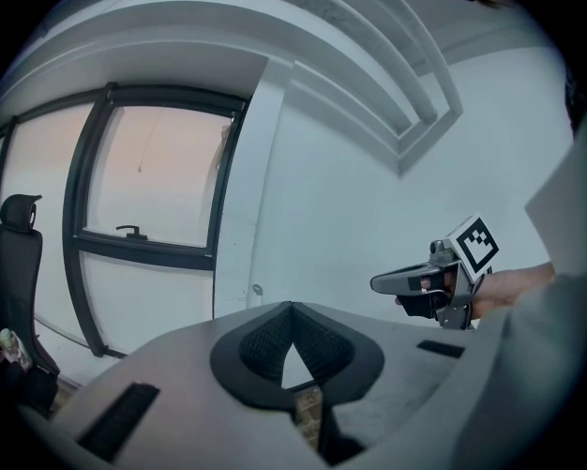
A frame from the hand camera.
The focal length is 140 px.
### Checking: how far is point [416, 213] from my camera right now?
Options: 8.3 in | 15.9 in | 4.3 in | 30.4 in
30.4 in

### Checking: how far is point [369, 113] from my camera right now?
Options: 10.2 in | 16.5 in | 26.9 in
26.9 in

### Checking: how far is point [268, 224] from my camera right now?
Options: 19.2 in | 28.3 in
19.2 in

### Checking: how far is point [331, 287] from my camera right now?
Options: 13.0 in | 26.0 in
26.0 in

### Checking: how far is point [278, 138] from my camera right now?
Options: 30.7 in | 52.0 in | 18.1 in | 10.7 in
18.1 in

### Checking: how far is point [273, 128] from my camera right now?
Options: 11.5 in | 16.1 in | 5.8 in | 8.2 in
16.1 in

